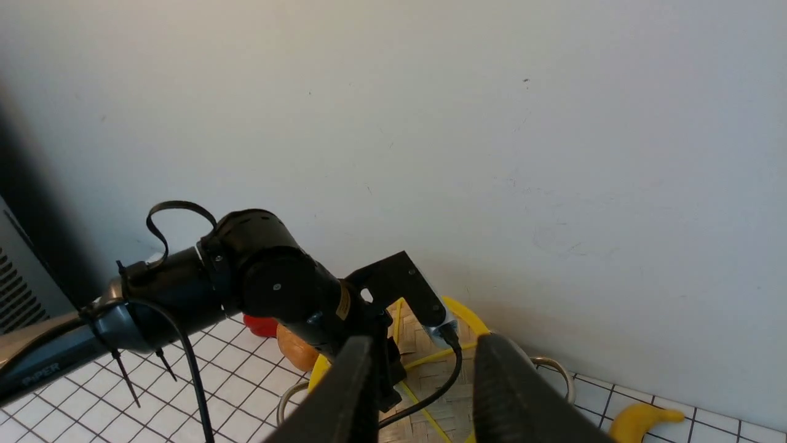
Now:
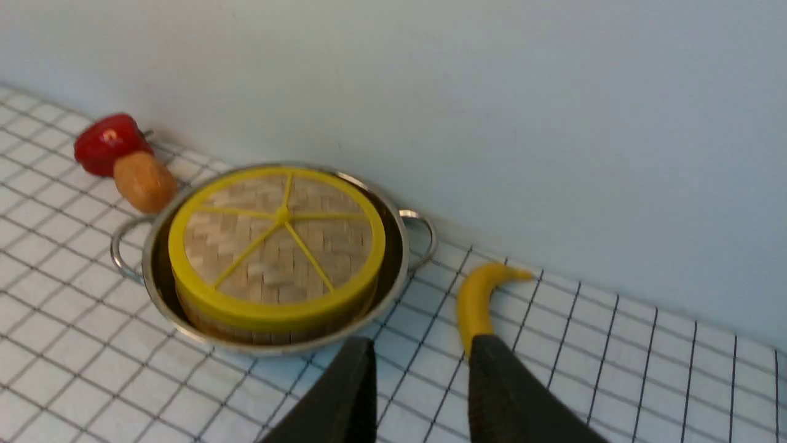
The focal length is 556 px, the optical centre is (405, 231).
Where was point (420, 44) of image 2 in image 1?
[537, 207]
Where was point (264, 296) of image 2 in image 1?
out of view
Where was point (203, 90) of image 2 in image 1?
[347, 257]
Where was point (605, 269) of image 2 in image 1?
[767, 406]
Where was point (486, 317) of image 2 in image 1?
out of view
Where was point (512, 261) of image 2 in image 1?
[660, 399]
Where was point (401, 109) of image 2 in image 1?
[525, 262]
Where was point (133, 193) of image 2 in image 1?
[293, 353]
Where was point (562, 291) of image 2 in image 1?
[721, 431]
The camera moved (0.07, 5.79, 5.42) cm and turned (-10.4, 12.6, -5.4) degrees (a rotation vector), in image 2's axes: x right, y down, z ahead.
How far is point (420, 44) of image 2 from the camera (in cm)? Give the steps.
Same point in image 1: (537, 207)
Lens distortion: small
Corrected for the turn = (537, 207) rotated by (10.4, -12.6, 5.4) degrees = (420, 113)
Parallax in y = 113 - 44 = 69 px
Pixels from centre = 113 - 231 = -118 px
Depth = (focal length * move down - pixels from centre * move ahead) / parallax = (556 * 5.79 - (-118) * 5.42) / 69 = (3219.24 - (-639.56)) / 69 = 3858.8 / 69 = 55.9 cm
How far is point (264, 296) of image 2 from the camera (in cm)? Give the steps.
Same point in image 1: out of view, so can't triangulate
Depth ~ 53.3 cm
